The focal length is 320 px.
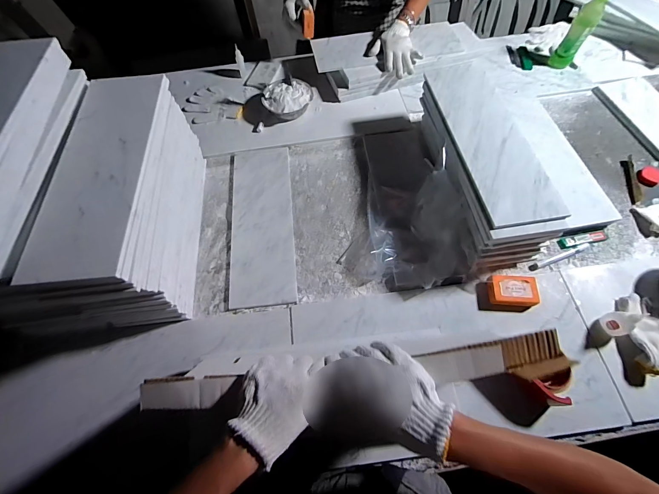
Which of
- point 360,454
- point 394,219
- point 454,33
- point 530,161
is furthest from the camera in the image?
point 454,33

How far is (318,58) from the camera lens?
973 millimetres

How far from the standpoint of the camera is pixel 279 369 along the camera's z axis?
0.401 metres

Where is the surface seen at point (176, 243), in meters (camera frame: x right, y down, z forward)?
(-0.319, -0.007, 0.663)

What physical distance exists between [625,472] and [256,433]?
0.381m

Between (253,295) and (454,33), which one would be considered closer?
(253,295)

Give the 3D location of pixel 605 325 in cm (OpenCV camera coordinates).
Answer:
(55.6, 15.8, 63.9)

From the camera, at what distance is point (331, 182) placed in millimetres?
863

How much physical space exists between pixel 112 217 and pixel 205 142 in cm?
50.4

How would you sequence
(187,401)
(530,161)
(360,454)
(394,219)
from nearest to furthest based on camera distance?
(187,401)
(360,454)
(530,161)
(394,219)

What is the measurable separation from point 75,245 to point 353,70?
84.2cm

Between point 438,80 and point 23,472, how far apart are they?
46.83 inches

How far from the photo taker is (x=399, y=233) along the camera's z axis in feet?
2.539

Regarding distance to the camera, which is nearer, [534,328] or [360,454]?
[360,454]

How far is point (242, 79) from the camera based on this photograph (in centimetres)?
103.6

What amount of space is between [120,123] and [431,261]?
68.6cm

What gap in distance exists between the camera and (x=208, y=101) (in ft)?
3.301

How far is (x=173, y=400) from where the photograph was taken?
0.402m

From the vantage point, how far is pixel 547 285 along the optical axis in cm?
69.2

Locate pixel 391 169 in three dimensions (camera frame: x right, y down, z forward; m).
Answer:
(0.172, -0.214, 0.879)

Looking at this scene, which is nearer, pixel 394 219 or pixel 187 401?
pixel 187 401

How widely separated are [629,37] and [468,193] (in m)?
0.977

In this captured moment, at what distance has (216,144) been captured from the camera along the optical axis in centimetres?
93.2
